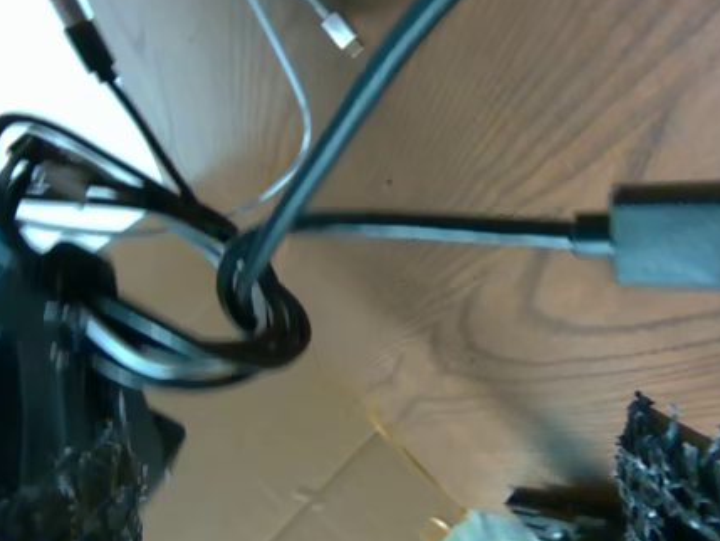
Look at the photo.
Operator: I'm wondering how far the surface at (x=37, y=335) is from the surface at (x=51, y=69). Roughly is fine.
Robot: 66 centimetres.
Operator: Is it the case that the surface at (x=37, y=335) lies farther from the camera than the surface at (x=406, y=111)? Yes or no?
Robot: No.
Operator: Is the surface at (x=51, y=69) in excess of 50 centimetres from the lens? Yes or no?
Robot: Yes.
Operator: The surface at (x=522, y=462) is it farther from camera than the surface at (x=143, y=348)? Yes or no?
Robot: Yes.
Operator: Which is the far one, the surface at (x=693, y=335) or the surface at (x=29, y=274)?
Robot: The surface at (x=693, y=335).
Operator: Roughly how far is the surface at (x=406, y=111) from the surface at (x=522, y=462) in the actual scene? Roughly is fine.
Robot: 41 centimetres.
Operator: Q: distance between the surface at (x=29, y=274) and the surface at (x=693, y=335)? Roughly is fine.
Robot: 26 centimetres.
